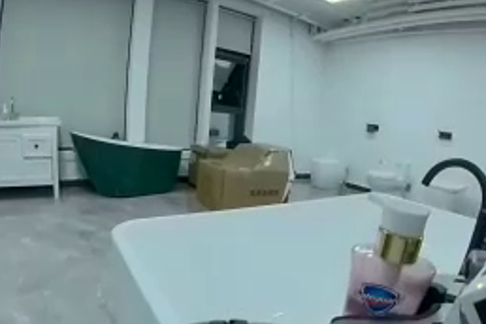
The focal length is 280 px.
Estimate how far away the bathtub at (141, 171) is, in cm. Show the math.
True size ≈ 111.5 cm
Endpoints: (79, 162), (178, 177)
Size in the image = √((178 − 79)² + (177 − 162)²) = 100 px
Depth = focal length × true size ÷ size in the image = 280 × 111.5 ÷ 100 = 312.2 cm
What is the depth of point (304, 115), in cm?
470.6
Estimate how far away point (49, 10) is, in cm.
269.7
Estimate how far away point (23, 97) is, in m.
2.799
